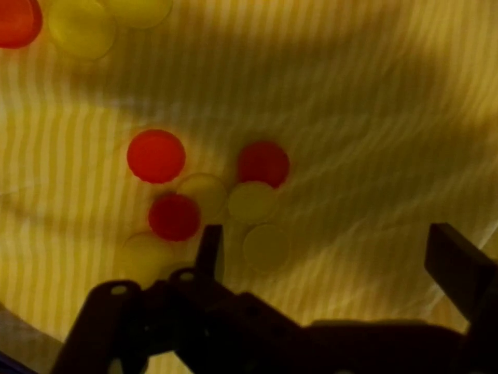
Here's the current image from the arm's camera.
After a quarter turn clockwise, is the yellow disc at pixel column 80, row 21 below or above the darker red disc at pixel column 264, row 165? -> Above.
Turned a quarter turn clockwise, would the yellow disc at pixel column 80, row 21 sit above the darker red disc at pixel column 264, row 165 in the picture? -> Yes.
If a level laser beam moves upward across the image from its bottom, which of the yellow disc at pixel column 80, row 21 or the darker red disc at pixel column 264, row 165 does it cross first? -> The darker red disc.
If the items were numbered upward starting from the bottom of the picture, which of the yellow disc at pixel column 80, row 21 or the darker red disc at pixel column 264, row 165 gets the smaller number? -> The darker red disc.
